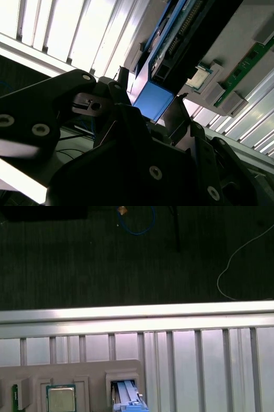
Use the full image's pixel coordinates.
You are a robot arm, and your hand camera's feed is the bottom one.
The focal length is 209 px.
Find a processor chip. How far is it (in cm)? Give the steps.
Position in the image: (61, 400)
Endpoints: (47, 400), (75, 399)
Size in the image = √((75 - 47)² + (400 - 399)²) = 28 px
Actual size ≈ 3.5 cm
Distance from the camera = focal length × actual size / size in the image = 209 × 3.5 / 28 = 26.1 cm
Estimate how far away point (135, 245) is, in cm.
111.8
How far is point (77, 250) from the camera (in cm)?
110.3
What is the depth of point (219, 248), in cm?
113.9
